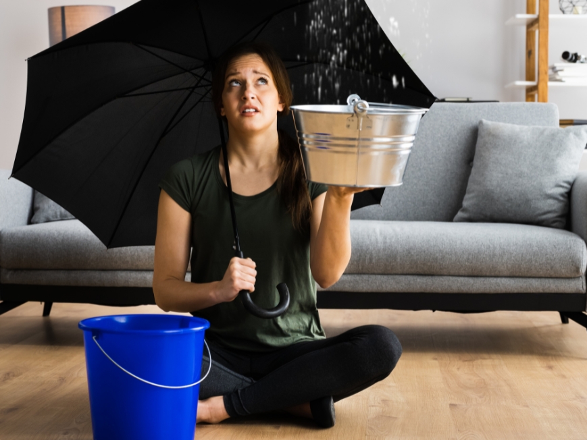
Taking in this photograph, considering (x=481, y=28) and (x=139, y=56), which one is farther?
(x=481, y=28)

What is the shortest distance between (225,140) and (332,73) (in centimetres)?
28

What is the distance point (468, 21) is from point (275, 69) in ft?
10.8

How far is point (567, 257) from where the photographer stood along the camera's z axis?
2.47 m

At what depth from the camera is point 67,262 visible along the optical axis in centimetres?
251

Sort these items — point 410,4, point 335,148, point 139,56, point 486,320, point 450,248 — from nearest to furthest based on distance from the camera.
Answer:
point 335,148 → point 139,56 → point 450,248 → point 486,320 → point 410,4

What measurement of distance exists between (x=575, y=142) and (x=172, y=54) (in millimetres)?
1770

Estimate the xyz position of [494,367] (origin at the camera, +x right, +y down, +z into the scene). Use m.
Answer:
(0.61, 0.45, 2.41)

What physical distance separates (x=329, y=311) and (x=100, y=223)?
5.35ft

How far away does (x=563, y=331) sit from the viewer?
2.97 m

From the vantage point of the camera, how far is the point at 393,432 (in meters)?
1.77

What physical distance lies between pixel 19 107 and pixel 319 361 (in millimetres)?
3702

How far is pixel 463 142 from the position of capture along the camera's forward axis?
3.10m

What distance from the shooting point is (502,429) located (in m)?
1.80

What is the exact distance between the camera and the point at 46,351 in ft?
8.17

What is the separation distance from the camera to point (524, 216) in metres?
2.79

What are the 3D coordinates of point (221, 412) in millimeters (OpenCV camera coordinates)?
(-163, 435, 1750)

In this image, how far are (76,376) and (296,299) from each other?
81 cm

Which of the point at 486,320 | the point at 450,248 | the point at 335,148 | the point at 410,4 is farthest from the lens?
the point at 410,4

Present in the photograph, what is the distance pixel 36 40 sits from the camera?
4.75m

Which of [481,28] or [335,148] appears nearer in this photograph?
[335,148]

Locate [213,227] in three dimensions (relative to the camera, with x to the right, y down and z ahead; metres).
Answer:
(-0.18, 0.02, 1.74)
